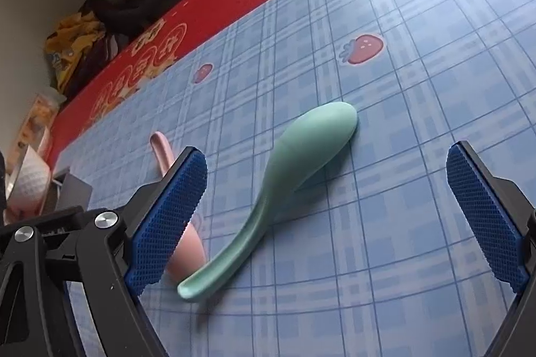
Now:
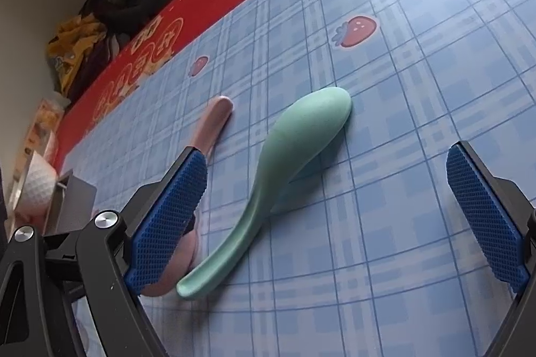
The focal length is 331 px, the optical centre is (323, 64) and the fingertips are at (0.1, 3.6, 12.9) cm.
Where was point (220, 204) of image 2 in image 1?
[222, 210]
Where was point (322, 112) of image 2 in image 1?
[328, 126]
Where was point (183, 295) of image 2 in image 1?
[185, 298]
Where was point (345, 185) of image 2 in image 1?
[349, 196]
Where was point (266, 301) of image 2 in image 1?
[267, 305]
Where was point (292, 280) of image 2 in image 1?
[294, 286]
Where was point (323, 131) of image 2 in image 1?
[328, 144]
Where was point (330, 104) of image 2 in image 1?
[336, 119]
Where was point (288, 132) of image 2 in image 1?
[294, 143]
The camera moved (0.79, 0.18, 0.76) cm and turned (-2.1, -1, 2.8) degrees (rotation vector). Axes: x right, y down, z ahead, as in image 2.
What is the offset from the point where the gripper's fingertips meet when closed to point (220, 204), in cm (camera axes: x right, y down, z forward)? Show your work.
Same point in image 1: (222, 210)
Lens distortion: significant, but it mostly cancels in the depth
With the camera's turn undone = (222, 210) rotated by (2.1, 1, -2.8) degrees = (237, 200)
Parallax in x = 237 - 220 = 17 px
Pixels from centre = 237 - 323 = -86 px
Depth = (focal length · move right - pixels from centre · move ahead) / parallax = (331 · 0.79 - (-86) · 0.76) / 17 = (261.49 - (-65.36)) / 17 = 326.85 / 17 = 19.2 cm
Right of the camera ≈ -6.6 cm
Down from the camera ≈ 9.0 cm
Offset = (right, down, depth) - fingertips = (-6.6, 9.0, 19.2) - (0.1, 3.6, 12.9) = (-6.7, 5.4, 6.3) cm
Would the fingertips close on that exact spot? no
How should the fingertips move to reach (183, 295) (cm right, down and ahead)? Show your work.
Same point in image 1: (185, 298)
Lens distortion: too large to triangulate
Estimated depth ≈ 13.1 cm
Right of the camera ≈ -7.3 cm
Down from the camera ≈ 12.2 cm
Offset = (right, down, depth) - fingertips = (-7.3, 12.2, 13.1) - (0.1, 3.6, 12.9) = (-7.4, 8.6, 0.2) cm
Would the fingertips close on that exact spot? no
